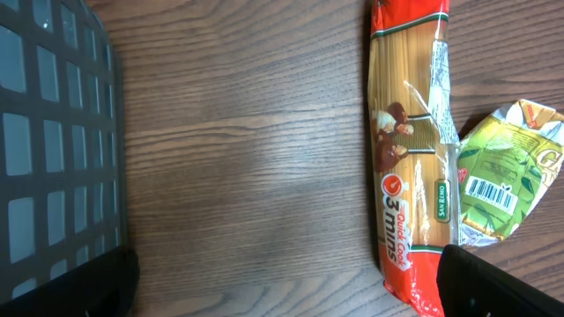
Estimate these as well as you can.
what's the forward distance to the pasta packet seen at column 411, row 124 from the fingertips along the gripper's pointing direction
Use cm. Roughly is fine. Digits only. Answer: 14
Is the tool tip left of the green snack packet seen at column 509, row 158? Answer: yes
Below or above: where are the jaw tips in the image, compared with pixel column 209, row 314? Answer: above
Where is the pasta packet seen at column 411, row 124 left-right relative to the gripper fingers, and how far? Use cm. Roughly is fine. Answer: right: 10
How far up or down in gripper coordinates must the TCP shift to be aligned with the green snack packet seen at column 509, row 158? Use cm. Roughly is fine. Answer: down: 3
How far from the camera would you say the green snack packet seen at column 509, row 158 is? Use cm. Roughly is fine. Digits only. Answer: 23
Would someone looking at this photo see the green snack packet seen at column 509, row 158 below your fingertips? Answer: no
